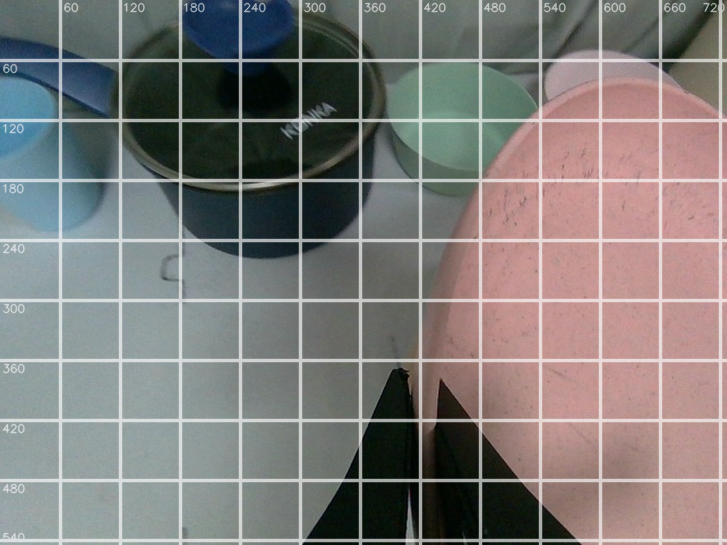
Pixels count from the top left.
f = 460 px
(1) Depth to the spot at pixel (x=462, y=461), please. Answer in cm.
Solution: Around 7 centimeters.
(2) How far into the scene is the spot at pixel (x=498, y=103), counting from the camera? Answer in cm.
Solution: Around 38 centimeters.
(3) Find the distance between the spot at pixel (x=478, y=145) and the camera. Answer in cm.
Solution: Around 39 centimeters.
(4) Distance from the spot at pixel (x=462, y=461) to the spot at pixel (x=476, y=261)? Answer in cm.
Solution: Around 7 centimeters.
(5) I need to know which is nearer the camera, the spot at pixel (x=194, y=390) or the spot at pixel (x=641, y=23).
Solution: The spot at pixel (x=194, y=390).
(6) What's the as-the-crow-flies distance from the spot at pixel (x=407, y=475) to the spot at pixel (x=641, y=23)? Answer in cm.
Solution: Around 47 centimeters.
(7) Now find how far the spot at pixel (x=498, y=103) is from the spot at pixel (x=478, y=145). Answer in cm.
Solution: Around 4 centimeters.
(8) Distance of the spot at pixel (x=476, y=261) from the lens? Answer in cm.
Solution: Around 13 centimeters.
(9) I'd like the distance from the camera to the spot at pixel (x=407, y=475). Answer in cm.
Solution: Around 7 centimeters.
